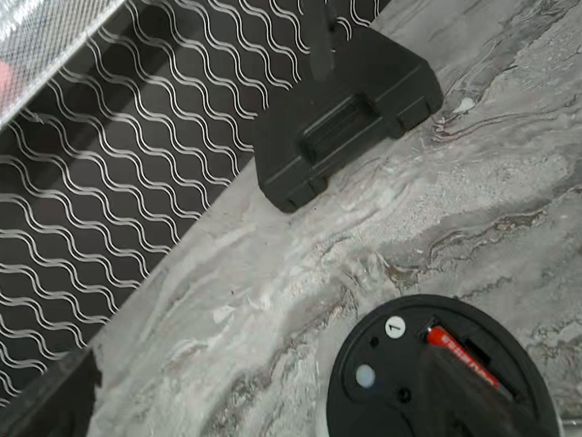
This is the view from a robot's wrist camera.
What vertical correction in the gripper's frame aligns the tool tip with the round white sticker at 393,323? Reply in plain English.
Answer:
For the arm to point straight at the round white sticker at 393,323, its up/down shift in gripper coordinates is 0.096 meters down.
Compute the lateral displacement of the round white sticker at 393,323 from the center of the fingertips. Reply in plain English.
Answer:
For the round white sticker at 393,323: 0.087 meters right.
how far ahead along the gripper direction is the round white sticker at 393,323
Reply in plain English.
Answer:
0.099 meters from the fingertips.
